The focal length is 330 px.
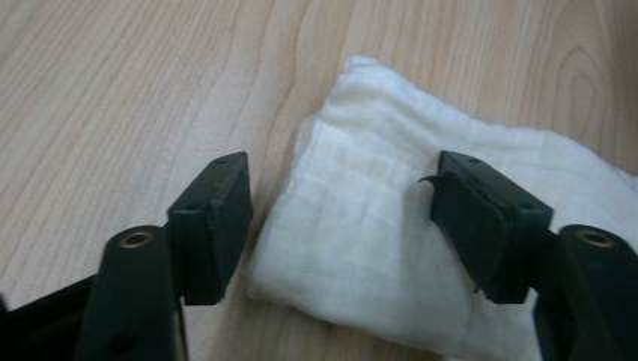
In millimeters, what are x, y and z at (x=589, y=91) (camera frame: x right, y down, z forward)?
(109, -36, 131)

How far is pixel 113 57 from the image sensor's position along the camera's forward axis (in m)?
0.125

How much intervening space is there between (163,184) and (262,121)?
4.0 centimetres

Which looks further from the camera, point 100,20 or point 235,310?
point 100,20

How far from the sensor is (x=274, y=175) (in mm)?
112

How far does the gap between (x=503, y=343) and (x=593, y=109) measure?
0.104 meters

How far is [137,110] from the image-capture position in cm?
11.8

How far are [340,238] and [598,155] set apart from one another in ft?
0.349

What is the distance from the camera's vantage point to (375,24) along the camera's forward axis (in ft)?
0.450

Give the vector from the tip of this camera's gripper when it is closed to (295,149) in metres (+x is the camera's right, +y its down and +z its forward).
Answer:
(-0.018, -0.013, 0.003)

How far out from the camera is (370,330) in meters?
0.088

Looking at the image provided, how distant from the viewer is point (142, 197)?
10.7cm

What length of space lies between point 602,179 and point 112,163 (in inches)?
6.82

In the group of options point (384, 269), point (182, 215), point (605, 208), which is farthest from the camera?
point (605, 208)

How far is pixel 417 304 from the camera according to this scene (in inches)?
3.32

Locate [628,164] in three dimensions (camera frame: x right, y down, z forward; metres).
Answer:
(0.115, -0.006, 0.121)

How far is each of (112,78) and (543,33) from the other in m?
0.178

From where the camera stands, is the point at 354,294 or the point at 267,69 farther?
the point at 267,69

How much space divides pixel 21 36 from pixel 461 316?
18.2cm

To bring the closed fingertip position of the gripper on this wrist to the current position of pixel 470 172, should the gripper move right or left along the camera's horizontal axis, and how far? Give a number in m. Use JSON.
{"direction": "right", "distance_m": 0.029}

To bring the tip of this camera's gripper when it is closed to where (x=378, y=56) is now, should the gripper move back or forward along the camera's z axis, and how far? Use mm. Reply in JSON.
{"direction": "forward", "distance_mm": 20}

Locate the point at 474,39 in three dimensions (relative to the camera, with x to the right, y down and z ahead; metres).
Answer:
(0.066, -0.060, 0.137)

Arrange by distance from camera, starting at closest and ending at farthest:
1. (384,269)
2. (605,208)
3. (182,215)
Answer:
(182,215)
(384,269)
(605,208)

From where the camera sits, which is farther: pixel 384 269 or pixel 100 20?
pixel 100 20

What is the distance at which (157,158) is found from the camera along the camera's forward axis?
0.366ft

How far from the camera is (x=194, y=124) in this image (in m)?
0.117

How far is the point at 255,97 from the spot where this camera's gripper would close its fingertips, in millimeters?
49
